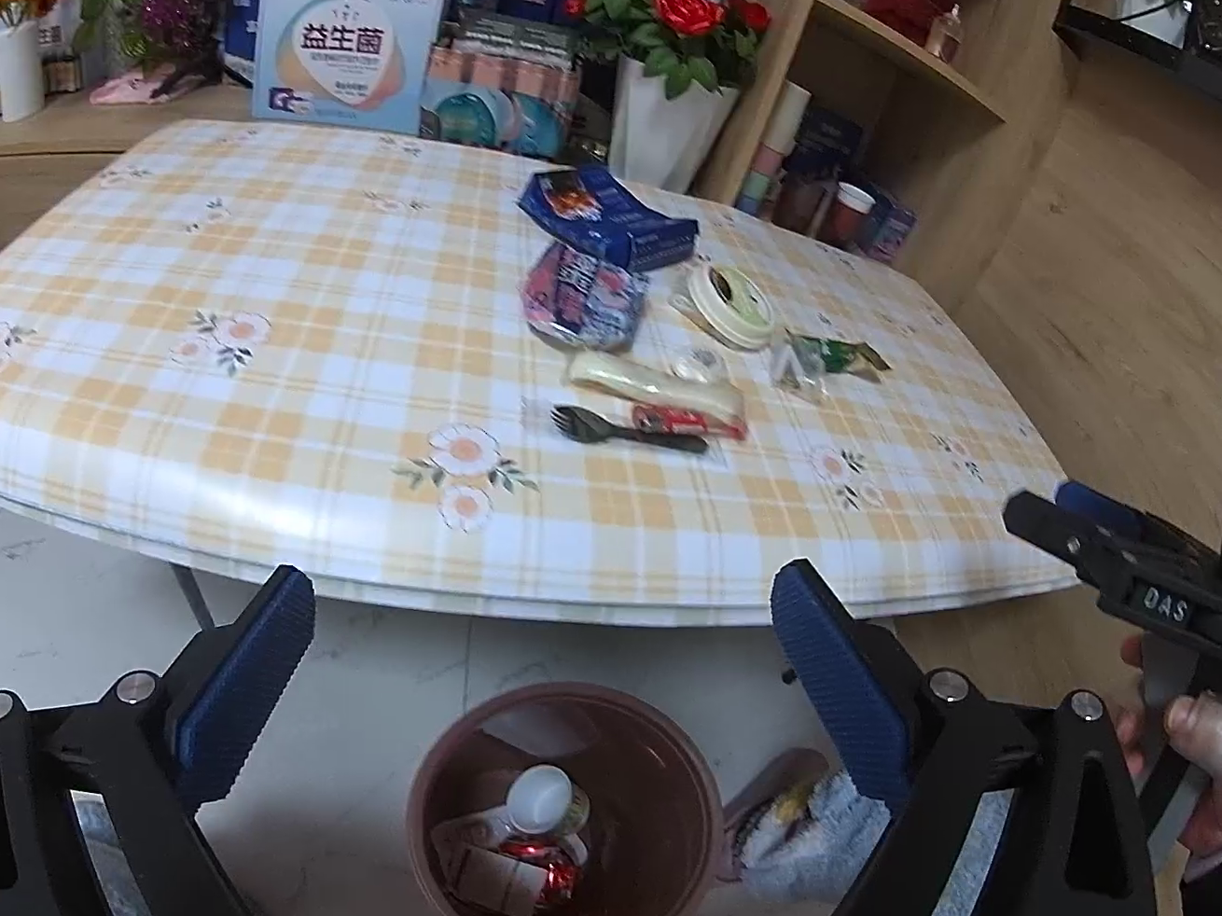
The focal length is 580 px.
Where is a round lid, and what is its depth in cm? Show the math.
Location: (731, 302)
Endpoints: (699, 263), (765, 345)
Size in the image = sqrt((765 - 699)^2 + (345 - 263)^2) = 105 px
Physical size: about 9.0 cm
Distance from the camera = focal length * physical size / size in the image = 580 * 9.0 / 105 = 49.7 cm
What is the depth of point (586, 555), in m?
0.290
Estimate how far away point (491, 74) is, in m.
0.646
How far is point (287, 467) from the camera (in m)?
0.276
